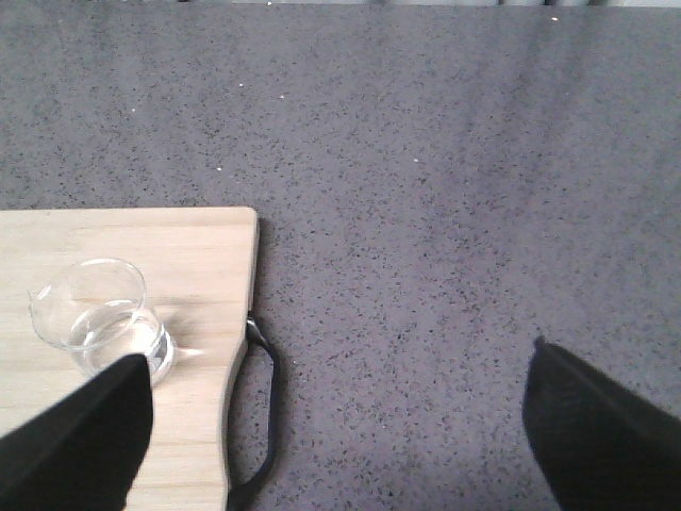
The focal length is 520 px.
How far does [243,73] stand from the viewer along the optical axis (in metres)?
0.49

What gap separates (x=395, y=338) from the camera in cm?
31.4

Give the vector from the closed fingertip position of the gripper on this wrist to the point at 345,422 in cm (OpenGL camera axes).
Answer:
(0.0, -6.4, -16.5)

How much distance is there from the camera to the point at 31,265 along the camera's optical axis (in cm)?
32.5

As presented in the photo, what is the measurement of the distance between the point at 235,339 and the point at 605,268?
0.797 ft

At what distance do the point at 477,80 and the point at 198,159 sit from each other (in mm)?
261

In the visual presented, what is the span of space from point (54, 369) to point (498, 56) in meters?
0.45

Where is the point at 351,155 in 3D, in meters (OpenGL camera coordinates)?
(0.006, 0.071, -0.417)

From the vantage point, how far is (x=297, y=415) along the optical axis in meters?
0.28

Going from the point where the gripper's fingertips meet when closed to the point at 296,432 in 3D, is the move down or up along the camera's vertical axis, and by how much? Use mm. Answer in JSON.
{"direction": "down", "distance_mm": 69}

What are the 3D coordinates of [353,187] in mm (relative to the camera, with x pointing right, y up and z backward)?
(7, 43, -395)

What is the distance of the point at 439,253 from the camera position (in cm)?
35.5

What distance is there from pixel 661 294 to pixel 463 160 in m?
0.17

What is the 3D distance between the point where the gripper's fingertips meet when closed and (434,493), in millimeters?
176

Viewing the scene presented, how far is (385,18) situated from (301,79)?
13.6 cm

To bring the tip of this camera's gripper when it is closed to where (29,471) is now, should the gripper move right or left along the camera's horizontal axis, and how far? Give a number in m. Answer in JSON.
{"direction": "left", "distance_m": 0.043}

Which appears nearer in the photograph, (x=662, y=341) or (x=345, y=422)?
(x=345, y=422)

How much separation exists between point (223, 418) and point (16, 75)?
407 millimetres

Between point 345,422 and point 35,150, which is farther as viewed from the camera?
point 35,150

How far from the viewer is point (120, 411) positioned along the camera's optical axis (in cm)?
9.0

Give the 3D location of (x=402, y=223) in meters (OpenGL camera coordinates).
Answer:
(0.042, 0.015, -0.373)

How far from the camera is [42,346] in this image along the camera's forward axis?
29.0cm

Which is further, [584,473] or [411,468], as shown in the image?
[411,468]

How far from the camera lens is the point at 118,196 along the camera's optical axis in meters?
0.39

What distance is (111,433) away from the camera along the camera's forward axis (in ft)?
0.28

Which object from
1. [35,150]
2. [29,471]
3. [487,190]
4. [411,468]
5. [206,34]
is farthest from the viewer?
[206,34]

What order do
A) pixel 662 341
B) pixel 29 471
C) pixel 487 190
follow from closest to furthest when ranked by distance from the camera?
pixel 29 471 < pixel 662 341 < pixel 487 190
